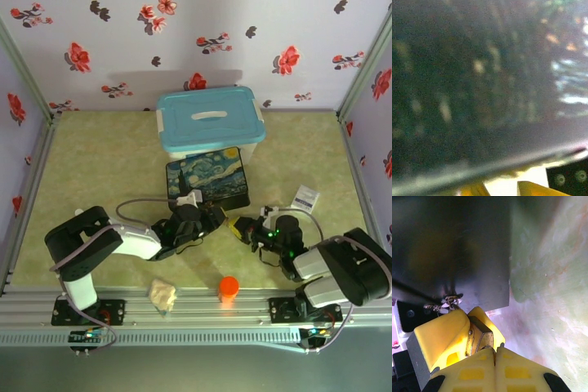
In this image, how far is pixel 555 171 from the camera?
19.7 centimetres

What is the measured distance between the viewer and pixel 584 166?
18.2 centimetres

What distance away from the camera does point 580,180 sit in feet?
0.596

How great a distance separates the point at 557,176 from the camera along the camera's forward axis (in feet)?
0.639

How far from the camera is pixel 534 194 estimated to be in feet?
0.251
